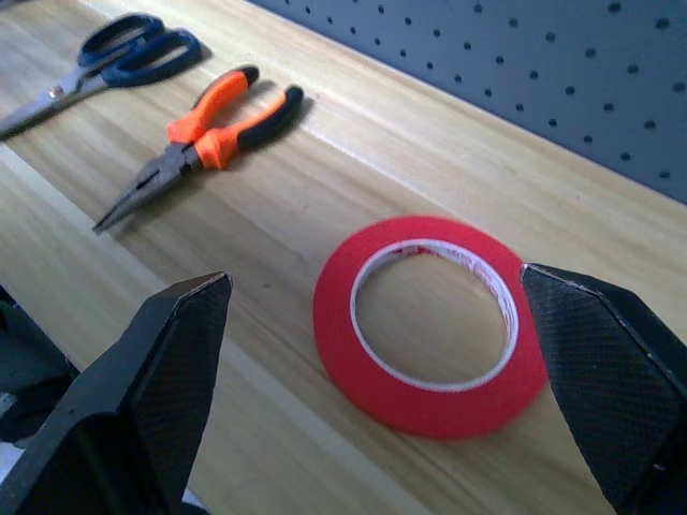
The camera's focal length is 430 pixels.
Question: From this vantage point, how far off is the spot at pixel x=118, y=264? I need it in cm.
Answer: 22.7

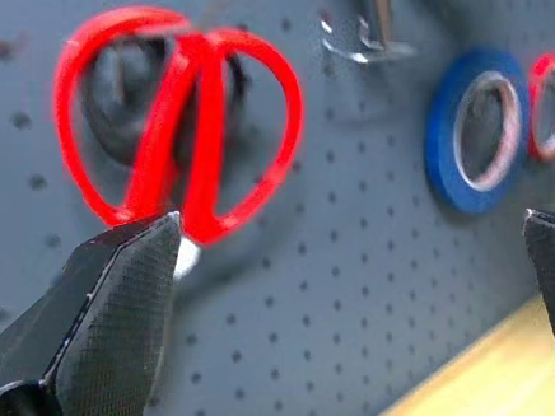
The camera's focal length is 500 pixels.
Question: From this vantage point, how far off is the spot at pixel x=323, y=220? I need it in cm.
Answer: 28.8

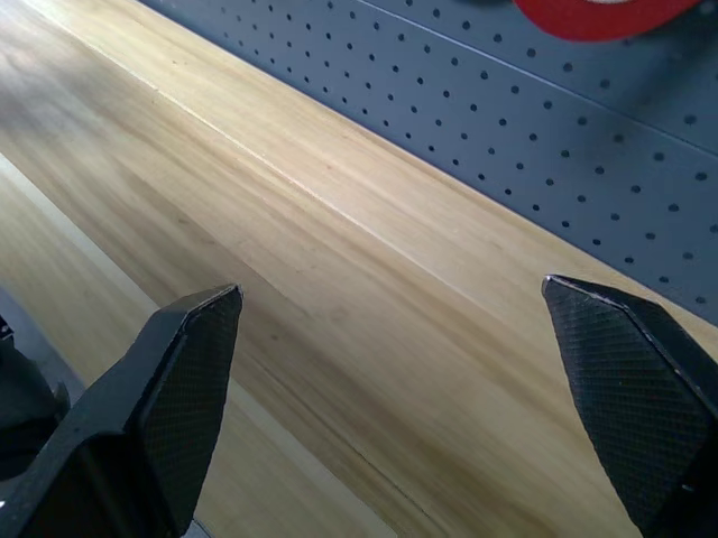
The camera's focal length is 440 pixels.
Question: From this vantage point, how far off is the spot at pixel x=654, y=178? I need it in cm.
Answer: 27.6

